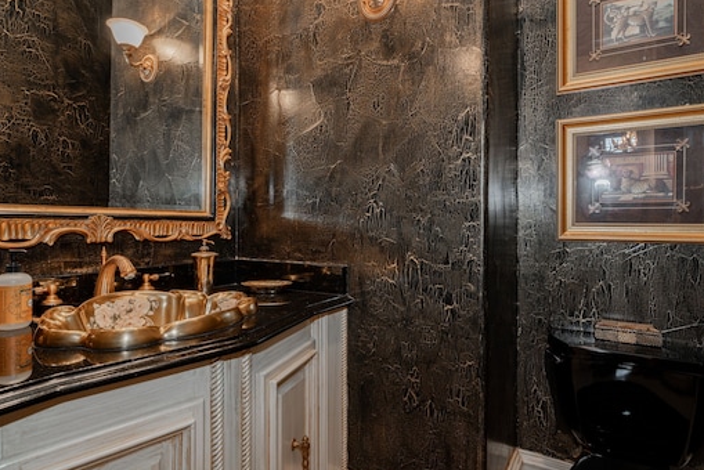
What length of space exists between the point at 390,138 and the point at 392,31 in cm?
37

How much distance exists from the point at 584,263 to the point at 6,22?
6.32ft

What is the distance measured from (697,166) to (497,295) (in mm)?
780

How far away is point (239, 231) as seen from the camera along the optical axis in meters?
1.75

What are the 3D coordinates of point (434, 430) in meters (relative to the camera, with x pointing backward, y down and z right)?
(-1.32, 0.63, 0.27)

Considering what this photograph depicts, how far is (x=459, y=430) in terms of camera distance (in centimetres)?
128

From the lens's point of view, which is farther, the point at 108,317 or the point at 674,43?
the point at 674,43

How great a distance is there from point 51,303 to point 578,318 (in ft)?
5.51

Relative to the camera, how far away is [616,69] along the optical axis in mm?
1415

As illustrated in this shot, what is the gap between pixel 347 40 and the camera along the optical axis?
1457 millimetres

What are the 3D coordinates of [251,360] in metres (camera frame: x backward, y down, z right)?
(-1.00, 0.30, -0.24)

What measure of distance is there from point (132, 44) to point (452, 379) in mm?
1504

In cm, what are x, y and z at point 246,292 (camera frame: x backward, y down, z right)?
(-150, 21, -38)

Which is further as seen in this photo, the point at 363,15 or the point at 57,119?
the point at 363,15

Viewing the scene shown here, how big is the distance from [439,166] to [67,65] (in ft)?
3.75

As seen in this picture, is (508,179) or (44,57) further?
(508,179)

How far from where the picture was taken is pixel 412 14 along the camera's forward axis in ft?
4.36

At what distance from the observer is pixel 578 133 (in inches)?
58.1

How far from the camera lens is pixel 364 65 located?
142cm

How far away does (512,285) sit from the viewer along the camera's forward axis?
1553 mm

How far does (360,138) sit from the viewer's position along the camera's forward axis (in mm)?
1433
